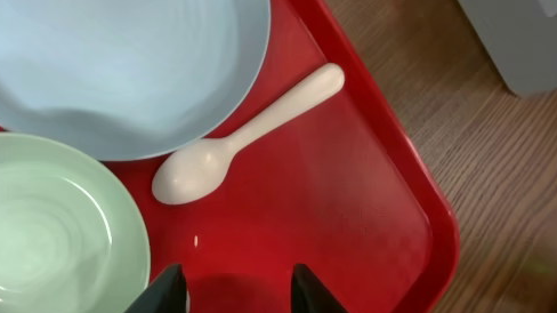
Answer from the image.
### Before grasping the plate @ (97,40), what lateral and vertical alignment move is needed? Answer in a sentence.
Move 8.3cm left and 3.5cm up.

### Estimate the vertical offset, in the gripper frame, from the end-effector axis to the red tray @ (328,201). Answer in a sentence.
You'd move 8.0cm down.

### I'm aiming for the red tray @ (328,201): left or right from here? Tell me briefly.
Right, no doubt.

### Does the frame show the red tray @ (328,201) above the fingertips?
Yes.

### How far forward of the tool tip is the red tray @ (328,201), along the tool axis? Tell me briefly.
Roughly 15.6cm.

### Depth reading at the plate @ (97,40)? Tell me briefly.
21.5cm.

